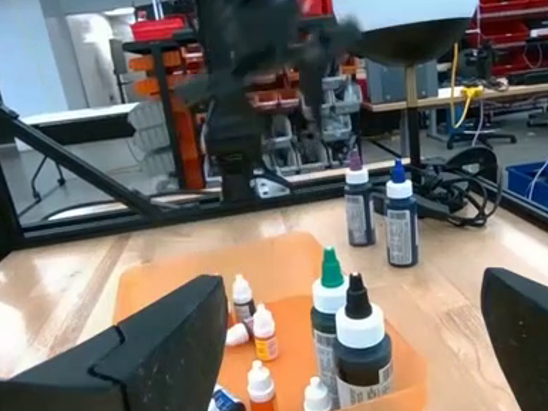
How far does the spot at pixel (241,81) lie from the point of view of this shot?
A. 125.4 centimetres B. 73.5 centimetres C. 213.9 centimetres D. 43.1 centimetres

D. 43.1 centimetres

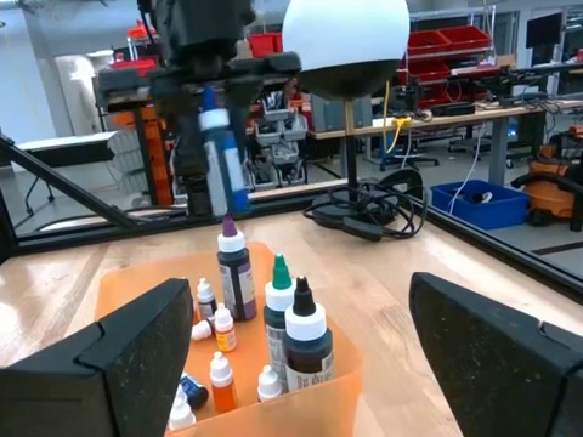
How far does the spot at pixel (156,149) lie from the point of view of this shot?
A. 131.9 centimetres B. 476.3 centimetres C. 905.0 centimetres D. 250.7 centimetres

D. 250.7 centimetres

